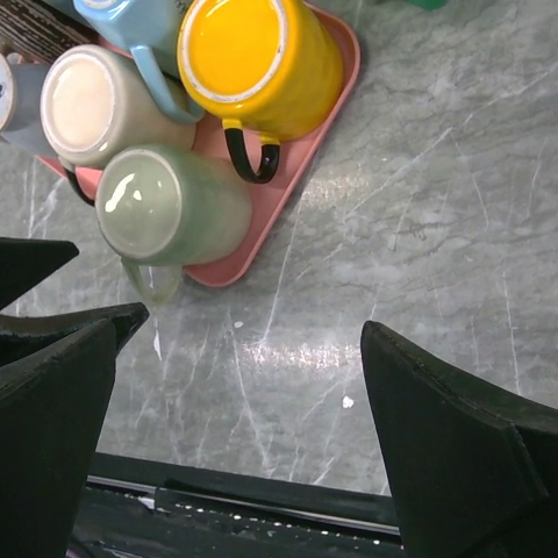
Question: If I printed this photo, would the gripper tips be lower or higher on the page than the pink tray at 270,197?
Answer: lower

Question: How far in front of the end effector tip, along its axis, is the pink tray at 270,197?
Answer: 19.4 cm

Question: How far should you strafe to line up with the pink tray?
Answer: 1.6 cm to the right

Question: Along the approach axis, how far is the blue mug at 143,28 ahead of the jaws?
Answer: 21.7 cm

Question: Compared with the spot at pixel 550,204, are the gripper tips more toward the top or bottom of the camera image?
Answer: bottom

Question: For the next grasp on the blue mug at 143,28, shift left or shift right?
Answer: left

